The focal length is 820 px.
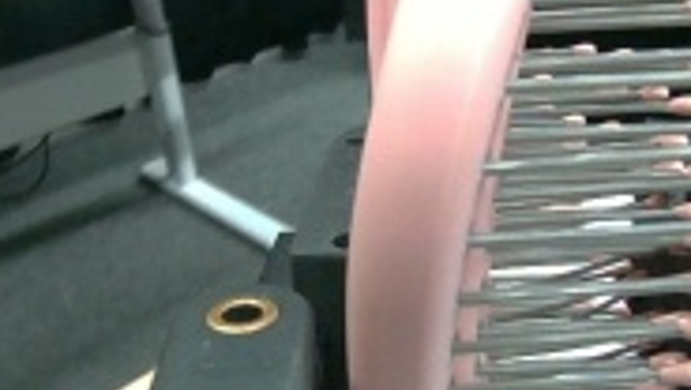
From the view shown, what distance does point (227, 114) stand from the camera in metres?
2.272

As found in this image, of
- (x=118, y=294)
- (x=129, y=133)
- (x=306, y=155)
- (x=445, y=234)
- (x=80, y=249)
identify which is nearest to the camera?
(x=445, y=234)

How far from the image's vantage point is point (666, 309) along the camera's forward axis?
0.083 metres

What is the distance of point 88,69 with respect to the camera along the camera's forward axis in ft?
5.688

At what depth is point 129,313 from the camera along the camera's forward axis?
1586mm

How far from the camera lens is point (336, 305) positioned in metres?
0.085

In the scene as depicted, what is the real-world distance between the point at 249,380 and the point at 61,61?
5.702 feet

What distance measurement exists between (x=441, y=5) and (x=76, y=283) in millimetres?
1708

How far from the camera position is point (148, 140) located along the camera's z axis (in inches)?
86.34

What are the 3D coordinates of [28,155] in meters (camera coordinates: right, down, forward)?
(-0.752, -0.093, 2.104)

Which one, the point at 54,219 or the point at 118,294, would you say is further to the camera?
the point at 54,219

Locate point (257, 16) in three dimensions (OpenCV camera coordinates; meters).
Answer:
(-0.246, -0.519, 2.467)

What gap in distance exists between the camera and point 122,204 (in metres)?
1.931

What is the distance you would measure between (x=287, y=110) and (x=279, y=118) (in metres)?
0.053

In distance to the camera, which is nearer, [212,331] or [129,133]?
[212,331]

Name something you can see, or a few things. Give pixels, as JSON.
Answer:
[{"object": "hairbrush", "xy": [520, 238]}]

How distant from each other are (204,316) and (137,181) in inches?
78.55

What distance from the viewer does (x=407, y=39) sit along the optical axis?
2.54 inches
